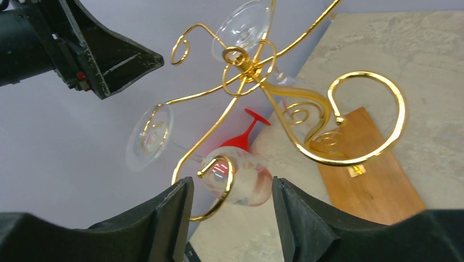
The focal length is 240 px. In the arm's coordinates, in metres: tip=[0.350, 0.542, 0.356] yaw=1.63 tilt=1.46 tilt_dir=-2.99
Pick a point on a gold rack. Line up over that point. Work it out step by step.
Gold rack: pixel (250, 65)
Spot straight below the gripper: (367, 246)
Gap right in the image ≈ 0.016 m (measured parallel to the ground, though from here the point appears left of the landing spot)
Gap up in the image ≈ 0.097 m
Image right, in the arm's axes = (cos(yaw), sin(yaw)) = (cos(1.63), sin(1.63)) = (-0.059, 0.998)
Image up, in the arm's axes = (-sin(yaw), cos(yaw)) = (-0.998, -0.059)
Move = gap right × image right + gap up × image up = 0.016 × (-0.059, 0.998) + 0.097 × (-0.998, -0.059) = (-0.098, 0.010) m
Target = tip + move = (0.350, 0.542) + (-0.098, 0.010) = (0.252, 0.552) m
Length of the move = √((-0.098)² + 0.010²) = 0.099 m
Already lined up (within 0.02 m)? 0.099 ≥ 0.02, so no
